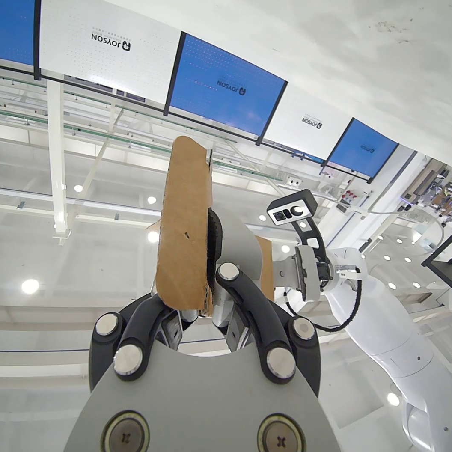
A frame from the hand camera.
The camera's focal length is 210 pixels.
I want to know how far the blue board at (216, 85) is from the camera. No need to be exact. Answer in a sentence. The depth of the blue board at (216, 85) is 211 centimeters.
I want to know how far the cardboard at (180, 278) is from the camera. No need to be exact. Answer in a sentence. The depth of the cardboard at (180, 278) is 8 centimeters.
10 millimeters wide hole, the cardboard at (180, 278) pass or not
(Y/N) N
